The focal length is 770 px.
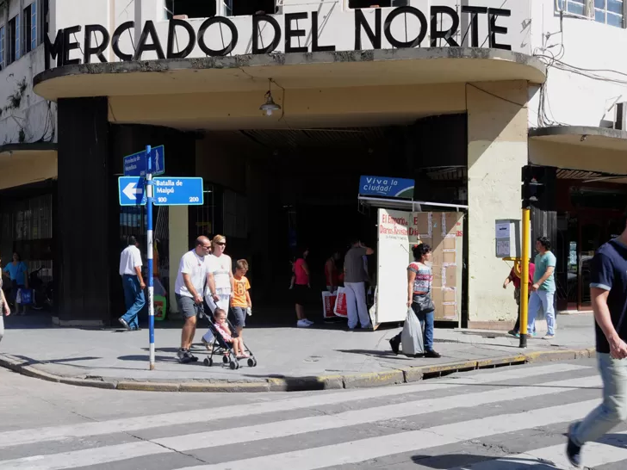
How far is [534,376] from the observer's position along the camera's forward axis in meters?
10.1

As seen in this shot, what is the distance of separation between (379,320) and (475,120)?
4168mm

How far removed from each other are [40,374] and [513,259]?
26.1ft

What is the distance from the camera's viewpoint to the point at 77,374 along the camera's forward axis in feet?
33.0

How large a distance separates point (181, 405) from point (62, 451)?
2.34 meters

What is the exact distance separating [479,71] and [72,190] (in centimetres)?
827

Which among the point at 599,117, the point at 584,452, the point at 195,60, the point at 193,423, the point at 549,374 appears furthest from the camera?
the point at 599,117

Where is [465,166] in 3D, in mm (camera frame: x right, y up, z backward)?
(2881, 1300, -14831)

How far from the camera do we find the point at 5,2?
62.7 feet

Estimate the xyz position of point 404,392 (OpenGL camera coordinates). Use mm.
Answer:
(1042, -1816, -8947)

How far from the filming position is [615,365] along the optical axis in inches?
199

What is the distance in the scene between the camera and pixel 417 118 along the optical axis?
15.5 metres

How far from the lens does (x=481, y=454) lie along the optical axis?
6061 millimetres

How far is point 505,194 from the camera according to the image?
1466 centimetres

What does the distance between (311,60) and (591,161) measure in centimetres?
686

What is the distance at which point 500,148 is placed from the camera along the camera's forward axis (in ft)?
48.1

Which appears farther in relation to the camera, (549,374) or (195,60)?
(195,60)

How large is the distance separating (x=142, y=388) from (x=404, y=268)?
6.67m

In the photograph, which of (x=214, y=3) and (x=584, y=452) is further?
(x=214, y=3)

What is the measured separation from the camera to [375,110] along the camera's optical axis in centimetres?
1486

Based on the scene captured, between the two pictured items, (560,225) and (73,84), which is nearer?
(73,84)

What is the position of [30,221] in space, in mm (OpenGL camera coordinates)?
(-7828, 370, -21140)

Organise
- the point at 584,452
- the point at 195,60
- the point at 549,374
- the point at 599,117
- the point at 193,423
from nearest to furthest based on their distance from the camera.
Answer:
the point at 584,452, the point at 193,423, the point at 549,374, the point at 195,60, the point at 599,117
